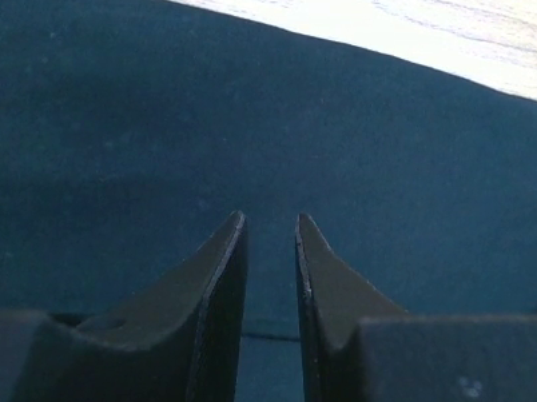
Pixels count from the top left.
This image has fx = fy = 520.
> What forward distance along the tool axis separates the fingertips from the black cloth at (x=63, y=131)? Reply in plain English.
Roughly 4.3 centimetres ahead of the tips.
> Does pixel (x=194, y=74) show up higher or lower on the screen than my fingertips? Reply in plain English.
Pixel (x=194, y=74) is higher in the photo.
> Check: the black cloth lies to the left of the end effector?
yes
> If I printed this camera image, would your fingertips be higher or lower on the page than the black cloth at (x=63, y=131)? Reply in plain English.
In the camera image, the fingertips appear lower than the black cloth at (x=63, y=131).
